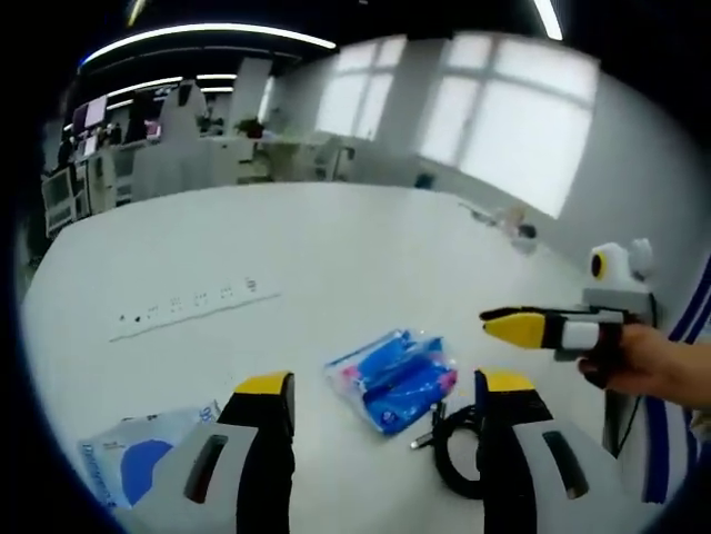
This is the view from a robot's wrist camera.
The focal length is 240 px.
Q1. How far away does the spot at x=516, y=177 sit from the point where this was shot?
A1. 1.75 meters.

Q2. Between the spot at x=453, y=87 and the spot at x=338, y=124, which is nearer the lens?
A2. The spot at x=453, y=87.

Q3. Depth to the spot at x=218, y=319, please.
A3. 0.26 meters.

Q4. Of the spot at x=458, y=364 and the spot at x=300, y=213, which is a longer way from the camera?
A4. The spot at x=300, y=213.

Q5. What's the depth to the spot at x=280, y=95?
A5. 4.17 meters.

